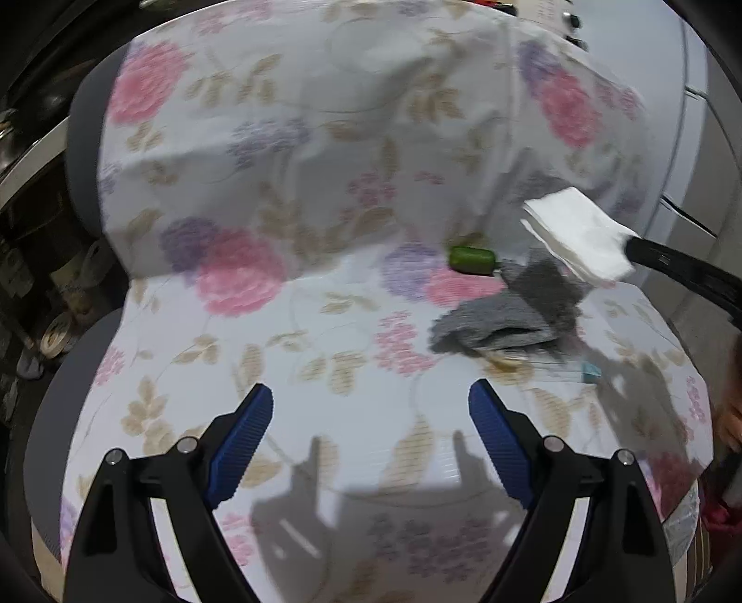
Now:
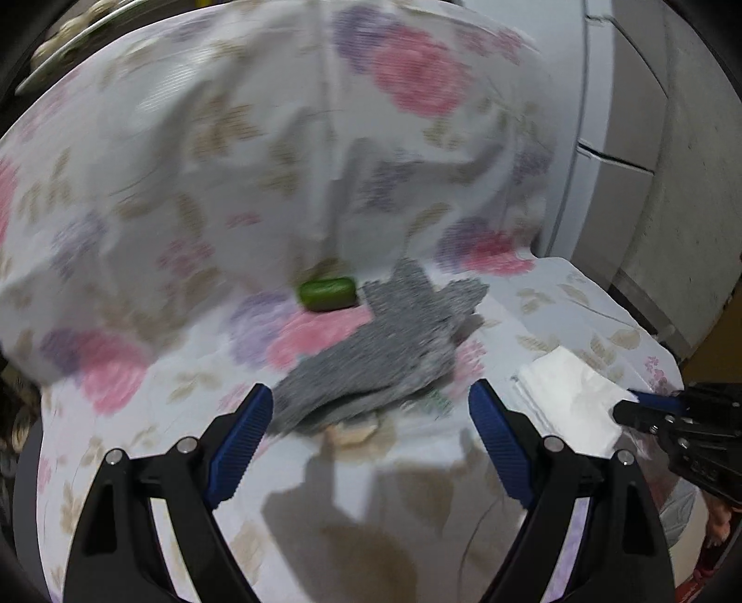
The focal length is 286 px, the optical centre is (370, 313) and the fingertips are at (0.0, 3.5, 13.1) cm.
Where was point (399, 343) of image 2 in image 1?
[540, 304]
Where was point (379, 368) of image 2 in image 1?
[530, 316]
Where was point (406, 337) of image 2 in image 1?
[545, 301]
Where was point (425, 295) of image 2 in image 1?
[555, 277]
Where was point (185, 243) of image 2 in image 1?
[377, 179]
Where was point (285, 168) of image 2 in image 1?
[474, 150]
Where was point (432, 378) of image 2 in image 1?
[564, 333]
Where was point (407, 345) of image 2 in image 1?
[547, 306]
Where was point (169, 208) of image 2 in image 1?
[375, 145]
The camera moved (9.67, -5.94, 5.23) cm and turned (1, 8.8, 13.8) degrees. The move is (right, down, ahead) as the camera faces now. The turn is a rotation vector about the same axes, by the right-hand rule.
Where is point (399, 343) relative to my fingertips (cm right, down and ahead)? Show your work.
In image 1: (540, 304)
Lens distortion: too large to triangulate
Depth ≈ 20.5 cm
Right of the camera = (x − centre x) × depth ÷ focal length = (399 − 370) × 20.5 ÷ 286 = 2.1 cm
Down from the camera = (y − centre y) × depth ÷ focal length = (343 − 313) × 20.5 ÷ 286 = 2.2 cm
Offset = (right, down, depth) − fingertips = (2.1, 2.2, 20.5) − (0.0, 3.5, 13.1) = (2.1, -1.3, 7.4) cm
Between the fingers? no
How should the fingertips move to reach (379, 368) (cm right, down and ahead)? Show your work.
In image 1: (530, 316)
Lens distortion: too large to triangulate
Depth ≈ 18.9 cm
Right of the camera = (x − centre x) × depth ÷ focal length = (379 − 370) × 18.9 ÷ 286 = 0.6 cm
Down from the camera = (y − centre y) × depth ÷ focal length = (368 − 313) × 18.9 ÷ 286 = 3.6 cm
Offset = (right, down, depth) − fingertips = (0.6, 3.6, 18.9) − (0.0, 3.5, 13.1) = (0.6, 0.1, 5.8) cm
Between the fingers? no
